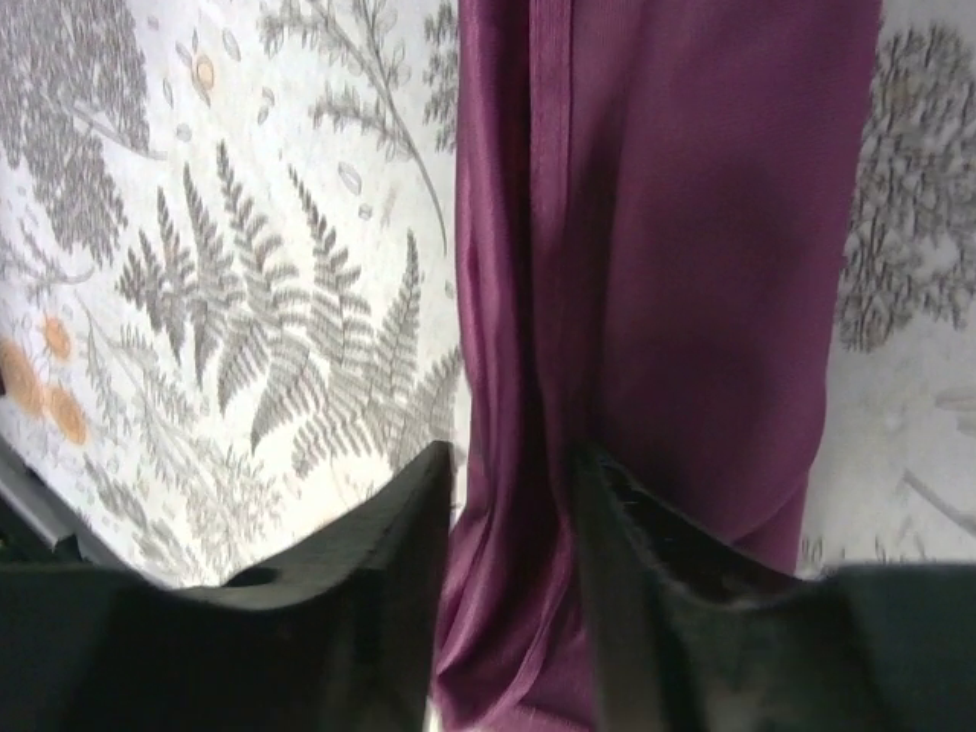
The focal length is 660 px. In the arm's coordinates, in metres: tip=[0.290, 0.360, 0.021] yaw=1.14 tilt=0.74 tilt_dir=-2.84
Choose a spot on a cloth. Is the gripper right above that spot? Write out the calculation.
Cloth: pixel (664, 115)
Going straight down, the gripper lands at: (512, 454)
Gap right in the image ~ 0.030 m
Gap up in the image ~ 0.071 m
Image right, in the arm's axes = (cos(yaw), sin(yaw)) = (cos(1.14), sin(1.14)) = (0.418, 0.909)
Image up, in the arm's axes = (-sin(yaw), cos(yaw)) = (-0.909, 0.418)
Move = gap right * image right + gap up * image up = 0.030 * (0.418, 0.909) + 0.071 * (-0.909, 0.418) = (-0.052, 0.057) m
Goal = tip + move = (0.290, 0.360) + (-0.052, 0.057) = (0.238, 0.417) m
Length of the move = sqrt((-0.052)**2 + 0.057**2) = 0.077 m
Lined up (within 0.02 m)? 0.077 >= 0.02, so no
